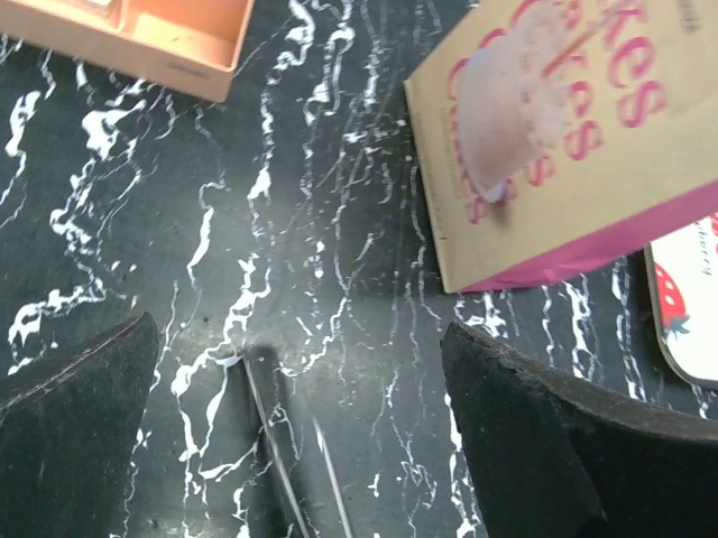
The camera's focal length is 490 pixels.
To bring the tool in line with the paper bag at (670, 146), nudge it right.
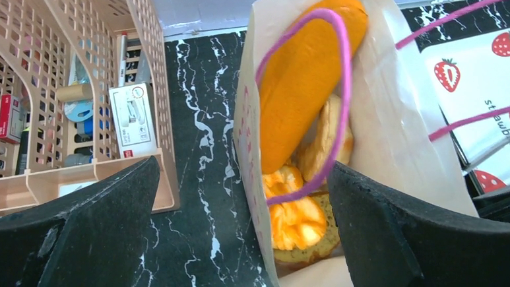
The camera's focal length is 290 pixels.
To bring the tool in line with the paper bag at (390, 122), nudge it right.
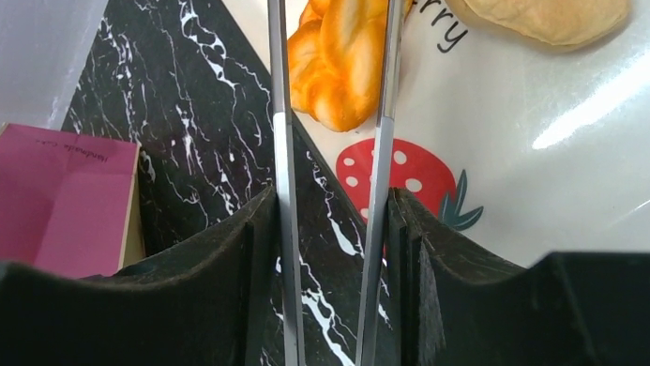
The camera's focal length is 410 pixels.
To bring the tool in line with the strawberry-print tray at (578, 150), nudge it right.
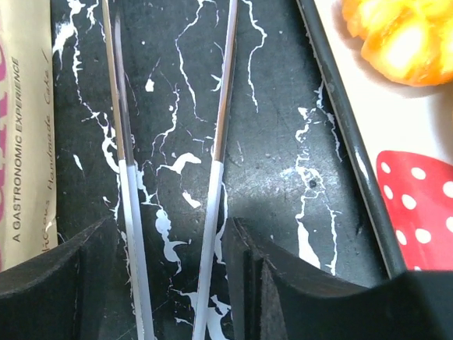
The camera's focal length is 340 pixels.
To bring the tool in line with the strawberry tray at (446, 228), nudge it right.
